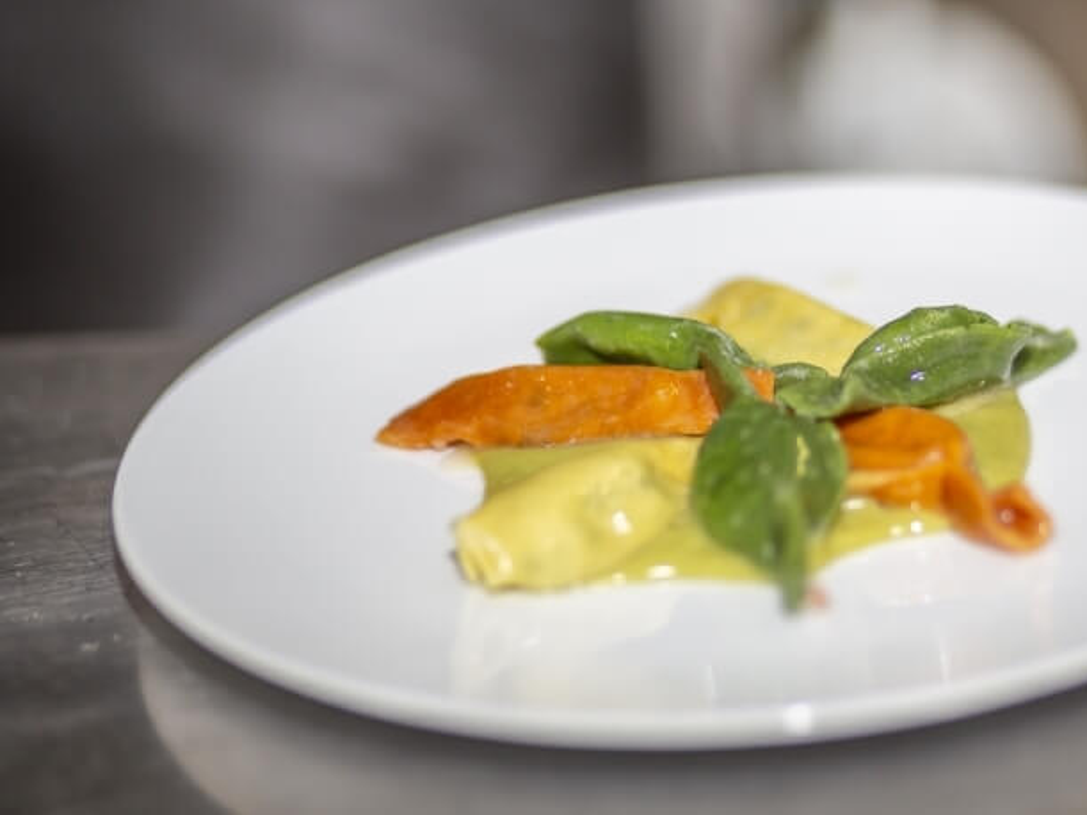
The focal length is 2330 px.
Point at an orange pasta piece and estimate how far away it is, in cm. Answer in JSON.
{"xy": [561, 408], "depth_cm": 55.4}
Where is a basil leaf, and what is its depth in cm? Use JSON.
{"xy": [929, 363], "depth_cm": 54.9}
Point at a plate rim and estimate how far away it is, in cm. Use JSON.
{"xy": [769, 716], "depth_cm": 41.2}
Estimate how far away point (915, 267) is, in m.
0.66
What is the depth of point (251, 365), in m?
0.59
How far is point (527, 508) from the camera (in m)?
0.49
